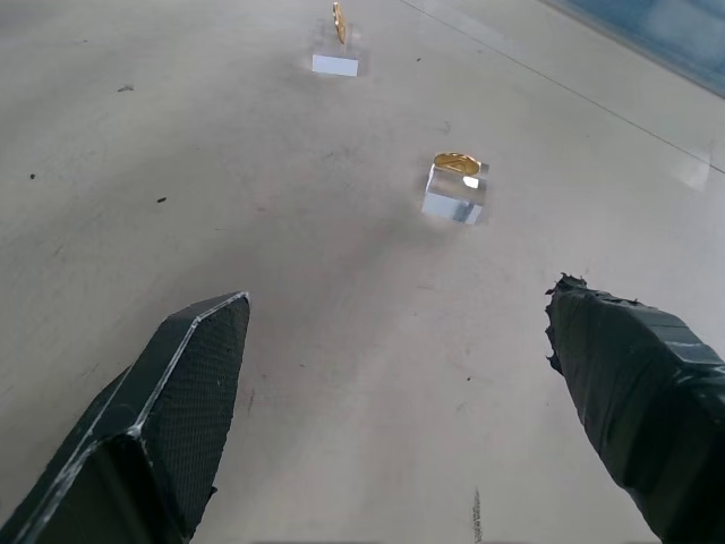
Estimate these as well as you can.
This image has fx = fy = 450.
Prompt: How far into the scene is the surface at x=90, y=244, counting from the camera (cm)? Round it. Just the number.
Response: 21

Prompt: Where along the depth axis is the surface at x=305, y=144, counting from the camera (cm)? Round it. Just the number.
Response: 26

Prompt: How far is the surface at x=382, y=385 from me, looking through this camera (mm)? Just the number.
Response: 189

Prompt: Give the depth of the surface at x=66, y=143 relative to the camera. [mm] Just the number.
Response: 235

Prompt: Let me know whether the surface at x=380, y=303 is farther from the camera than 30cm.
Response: no

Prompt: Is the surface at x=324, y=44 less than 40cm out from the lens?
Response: yes

